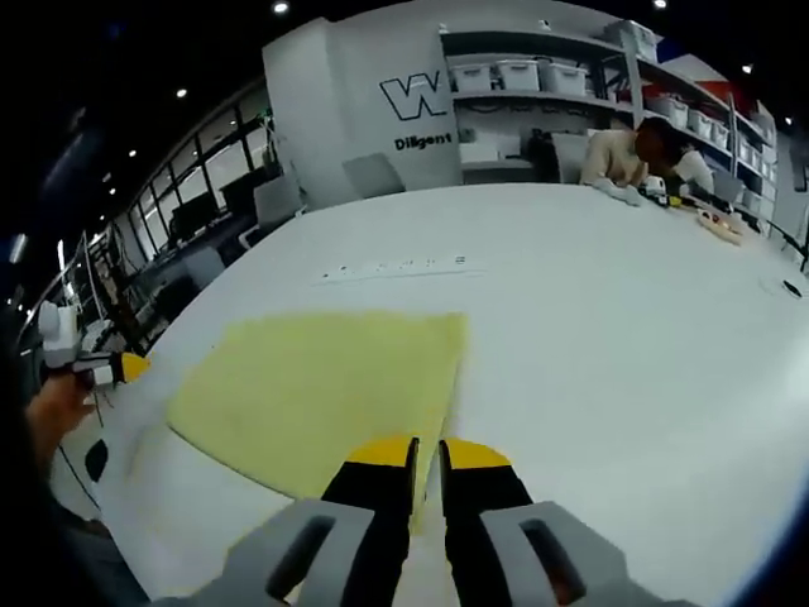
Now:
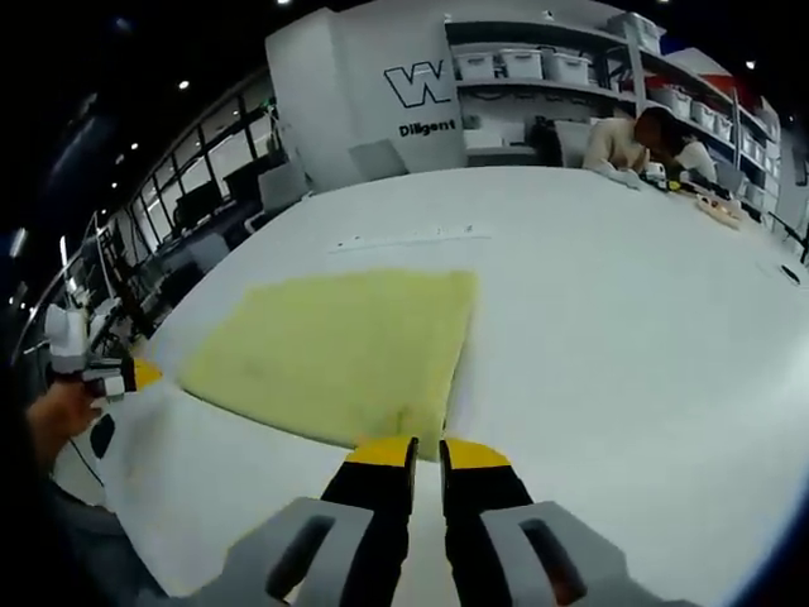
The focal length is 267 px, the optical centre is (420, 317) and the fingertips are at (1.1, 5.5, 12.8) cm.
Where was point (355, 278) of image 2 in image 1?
[340, 320]
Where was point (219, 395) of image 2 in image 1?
[202, 437]
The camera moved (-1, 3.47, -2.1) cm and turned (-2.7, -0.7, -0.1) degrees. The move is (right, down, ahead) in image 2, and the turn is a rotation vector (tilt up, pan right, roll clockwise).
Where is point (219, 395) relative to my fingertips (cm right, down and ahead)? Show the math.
Match in image 1: (202, 437)
Lens distortion: too large to triangulate
Depth ≈ 22.4 cm
Right of the camera ≈ -22.2 cm
Down from the camera ≈ 8.6 cm
From the fingertips = (right, down, depth) − fingertips = (-22.2, 8.6, 22.4) − (1.1, 5.5, 12.8) = (-23.3, 3.1, 9.6) cm
Between the fingers? no
